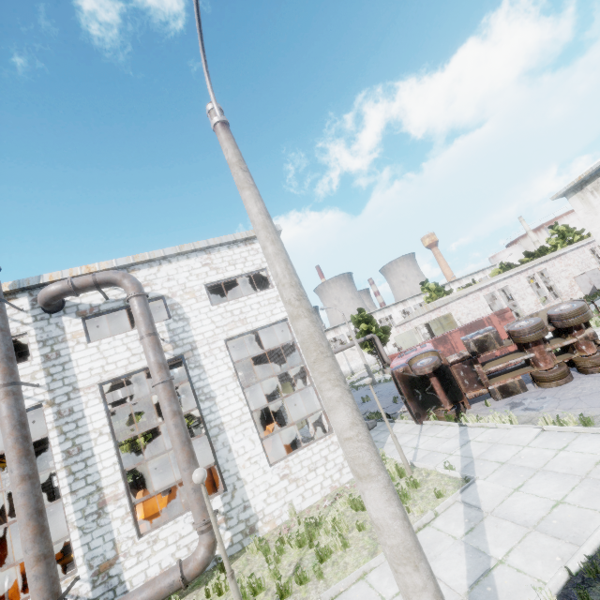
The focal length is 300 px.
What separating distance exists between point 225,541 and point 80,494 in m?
4.84

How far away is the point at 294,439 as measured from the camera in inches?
589

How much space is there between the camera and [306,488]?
11.2 metres

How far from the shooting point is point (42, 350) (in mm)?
10344

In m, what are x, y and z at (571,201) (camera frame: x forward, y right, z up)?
(17.92, 16.21, 5.91)

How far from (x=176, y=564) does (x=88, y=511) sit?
3.23 m

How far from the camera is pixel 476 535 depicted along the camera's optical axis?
20.8ft

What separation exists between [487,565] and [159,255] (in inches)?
522

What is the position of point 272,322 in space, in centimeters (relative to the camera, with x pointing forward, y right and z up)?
(1305, -120, -100)

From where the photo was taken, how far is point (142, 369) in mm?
11125

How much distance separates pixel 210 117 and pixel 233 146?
2.40 feet

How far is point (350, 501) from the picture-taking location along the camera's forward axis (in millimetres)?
9484

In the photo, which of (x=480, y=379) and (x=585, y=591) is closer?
(x=585, y=591)

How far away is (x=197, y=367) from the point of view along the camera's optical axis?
1155 cm

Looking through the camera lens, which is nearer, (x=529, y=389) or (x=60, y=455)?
(x=60, y=455)

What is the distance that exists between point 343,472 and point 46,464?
2497 cm

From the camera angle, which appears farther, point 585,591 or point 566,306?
point 566,306

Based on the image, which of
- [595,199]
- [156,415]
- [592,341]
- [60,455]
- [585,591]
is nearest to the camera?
[585,591]

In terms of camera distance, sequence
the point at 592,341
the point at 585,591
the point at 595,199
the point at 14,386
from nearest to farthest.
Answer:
the point at 585,591 → the point at 14,386 → the point at 592,341 → the point at 595,199

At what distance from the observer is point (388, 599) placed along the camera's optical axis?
18.8ft

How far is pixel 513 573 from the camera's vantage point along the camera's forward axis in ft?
17.0

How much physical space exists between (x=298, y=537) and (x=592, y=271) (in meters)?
39.6

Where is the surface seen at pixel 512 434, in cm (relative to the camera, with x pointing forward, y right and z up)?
(973, 688, -436)
